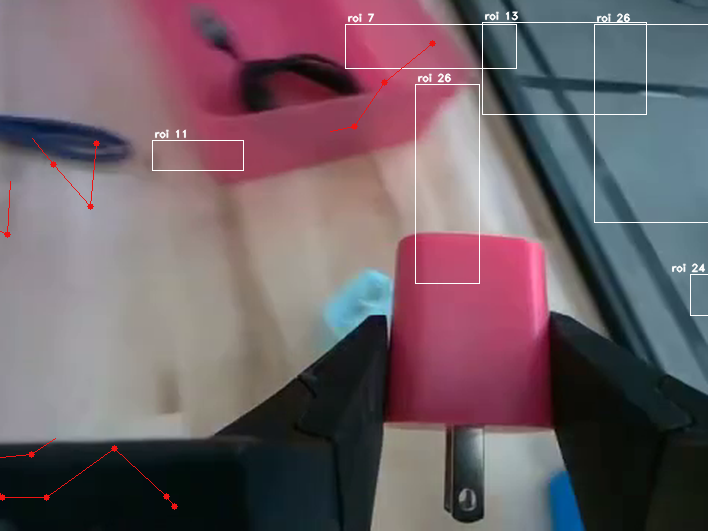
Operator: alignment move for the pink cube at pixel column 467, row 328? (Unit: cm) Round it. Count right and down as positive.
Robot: [0, -1]
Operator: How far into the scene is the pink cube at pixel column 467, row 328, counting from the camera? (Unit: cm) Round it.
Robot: 9
